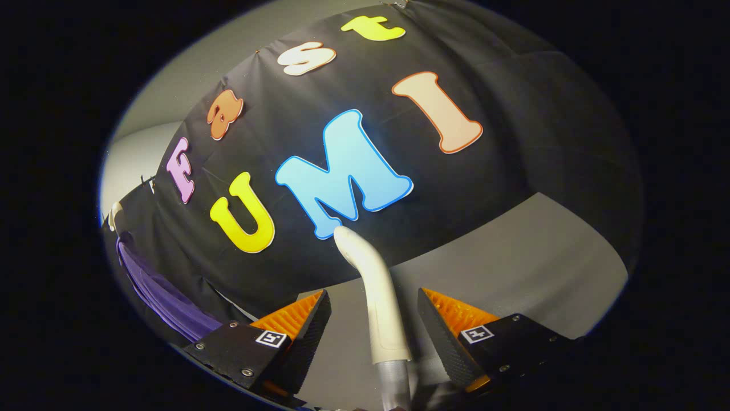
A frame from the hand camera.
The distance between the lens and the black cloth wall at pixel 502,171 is 47cm.
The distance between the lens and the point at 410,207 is 54cm.
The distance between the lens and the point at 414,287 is 24cm.
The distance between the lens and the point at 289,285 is 68cm.
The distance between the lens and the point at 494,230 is 24cm.
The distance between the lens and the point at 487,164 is 47cm.
